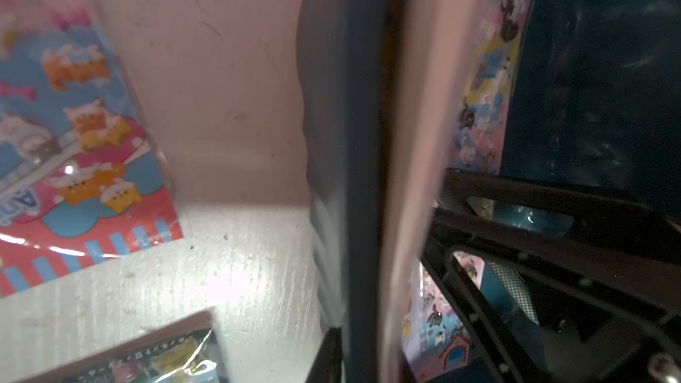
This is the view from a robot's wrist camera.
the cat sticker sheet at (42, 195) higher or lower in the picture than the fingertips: Higher.
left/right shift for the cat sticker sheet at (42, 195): Left by 3.4 in.
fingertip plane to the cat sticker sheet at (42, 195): 0.4 in.
